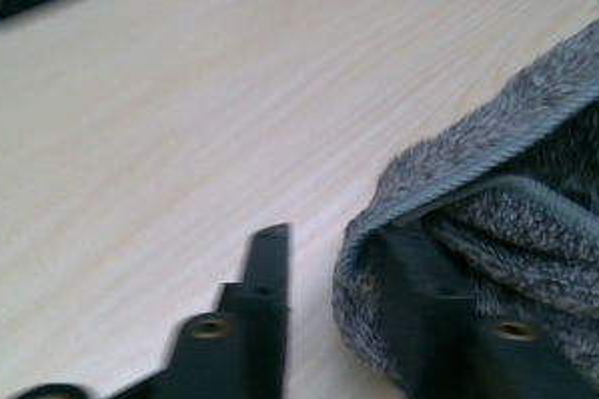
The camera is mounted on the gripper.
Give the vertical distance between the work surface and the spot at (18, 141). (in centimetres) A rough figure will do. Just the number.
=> 0
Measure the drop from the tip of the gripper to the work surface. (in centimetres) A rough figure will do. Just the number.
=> 7
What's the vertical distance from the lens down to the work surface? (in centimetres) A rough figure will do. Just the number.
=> 17
